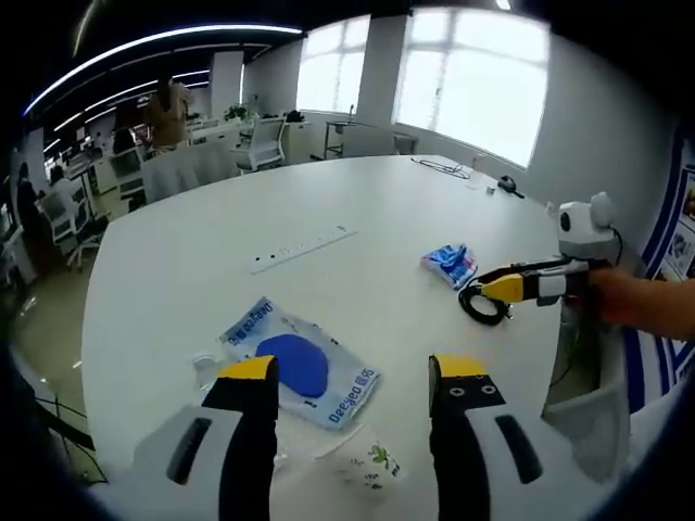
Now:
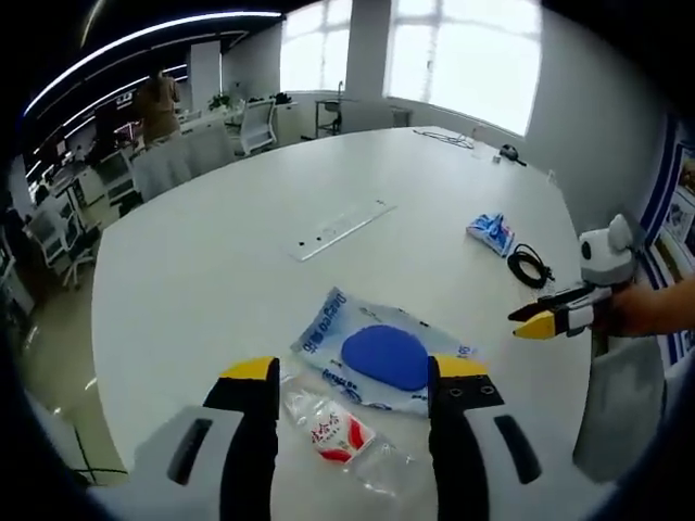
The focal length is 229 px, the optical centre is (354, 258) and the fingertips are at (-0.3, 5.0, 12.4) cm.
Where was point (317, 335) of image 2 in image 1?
[241, 333]
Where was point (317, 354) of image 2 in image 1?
[238, 347]
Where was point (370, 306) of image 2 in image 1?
[292, 318]
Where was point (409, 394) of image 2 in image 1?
[303, 399]
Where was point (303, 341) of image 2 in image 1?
[228, 335]
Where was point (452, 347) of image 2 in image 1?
[356, 368]
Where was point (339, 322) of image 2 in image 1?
[261, 326]
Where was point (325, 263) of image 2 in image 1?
[272, 278]
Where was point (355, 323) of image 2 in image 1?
[274, 330]
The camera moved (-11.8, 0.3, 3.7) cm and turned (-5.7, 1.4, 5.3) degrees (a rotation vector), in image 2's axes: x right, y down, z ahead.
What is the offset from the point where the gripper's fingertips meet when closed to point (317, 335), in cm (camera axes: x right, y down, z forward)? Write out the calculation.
In image 1: (241, 333)
Lens distortion: too large to triangulate
Estimated depth ≈ 26.1 cm
Right of the camera ≈ -4.3 cm
Down from the camera ≈ 9.2 cm
Offset = (right, down, depth) - fingertips = (-4.3, 9.2, 26.1) - (-0.3, 5.0, 12.4) = (-4.0, 4.2, 13.7) cm
Between the fingers? no
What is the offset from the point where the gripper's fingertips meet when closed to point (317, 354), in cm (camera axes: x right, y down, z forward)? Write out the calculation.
In image 1: (238, 347)
Lens distortion: too large to triangulate
Estimated depth ≈ 25.0 cm
Right of the camera ≈ -4.3 cm
Down from the camera ≈ 11.3 cm
Offset = (right, down, depth) - fingertips = (-4.3, 11.3, 25.0) - (-0.3, 5.0, 12.4) = (-4.0, 6.3, 12.6) cm
Between the fingers? no
